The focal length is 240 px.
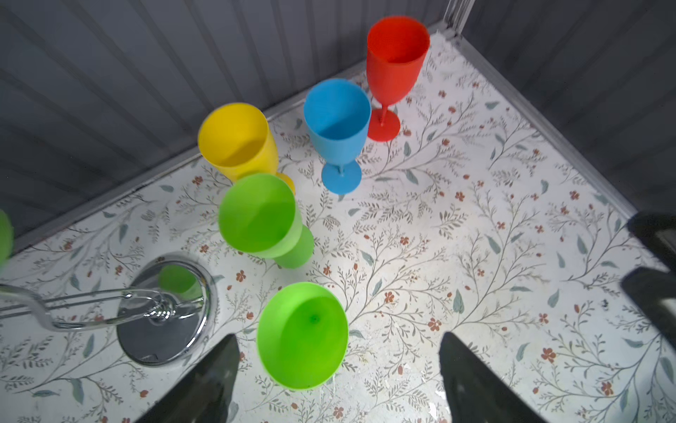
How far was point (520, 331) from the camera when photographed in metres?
0.35

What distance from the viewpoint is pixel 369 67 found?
33.7 cm

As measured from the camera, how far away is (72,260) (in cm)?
40.9

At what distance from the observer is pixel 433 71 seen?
0.51 meters

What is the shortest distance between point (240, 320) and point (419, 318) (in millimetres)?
279

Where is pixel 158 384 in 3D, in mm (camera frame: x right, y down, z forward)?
(-265, 237, 348)

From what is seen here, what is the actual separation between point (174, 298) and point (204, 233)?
105 mm

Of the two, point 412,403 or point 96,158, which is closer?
point 412,403

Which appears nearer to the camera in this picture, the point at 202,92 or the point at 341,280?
the point at 341,280

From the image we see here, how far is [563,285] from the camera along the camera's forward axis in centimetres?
37.1

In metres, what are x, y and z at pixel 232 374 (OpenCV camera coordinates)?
(-0.040, 0.057, 0.089)

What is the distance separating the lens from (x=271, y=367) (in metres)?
0.21

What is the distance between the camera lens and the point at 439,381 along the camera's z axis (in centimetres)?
33.9

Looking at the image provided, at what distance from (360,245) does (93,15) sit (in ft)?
1.44

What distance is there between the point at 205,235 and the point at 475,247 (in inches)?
18.21

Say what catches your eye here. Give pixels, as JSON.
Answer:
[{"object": "wine glass rack", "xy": [146, 341]}]

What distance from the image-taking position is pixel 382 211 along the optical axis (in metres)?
0.42
